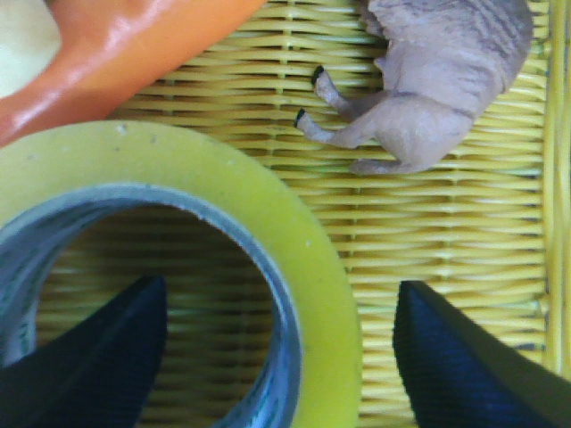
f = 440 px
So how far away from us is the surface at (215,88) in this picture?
around 15.2 cm
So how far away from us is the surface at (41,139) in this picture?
around 10.0 cm
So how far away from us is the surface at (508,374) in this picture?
around 6.8 cm
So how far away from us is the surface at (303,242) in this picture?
around 10.5 cm
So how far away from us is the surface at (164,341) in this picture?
around 11.4 cm
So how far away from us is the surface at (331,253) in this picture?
around 10.6 cm
